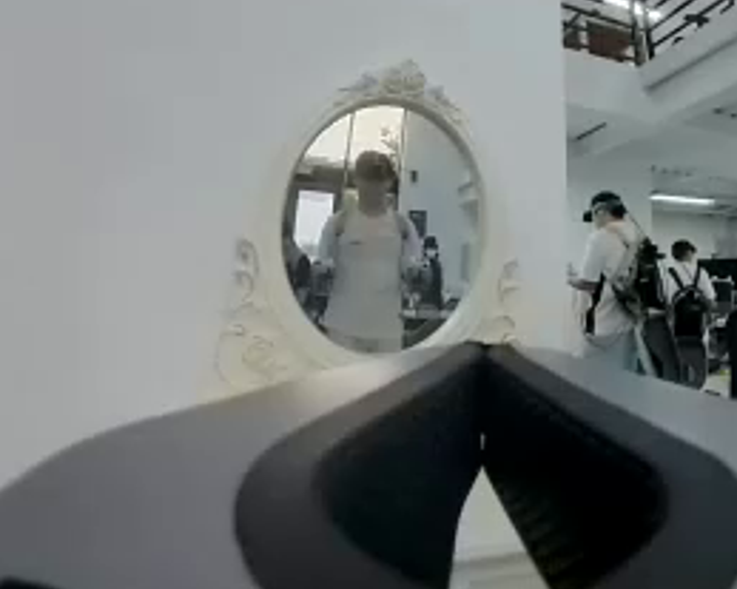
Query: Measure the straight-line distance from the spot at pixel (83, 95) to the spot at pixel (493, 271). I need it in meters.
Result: about 1.021 m
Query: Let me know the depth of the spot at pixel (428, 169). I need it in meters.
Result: about 0.994 m
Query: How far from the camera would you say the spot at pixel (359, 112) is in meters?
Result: about 0.958 m
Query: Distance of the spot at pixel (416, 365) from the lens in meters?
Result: about 0.103 m
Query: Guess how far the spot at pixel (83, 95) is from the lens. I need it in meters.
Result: about 0.865 m
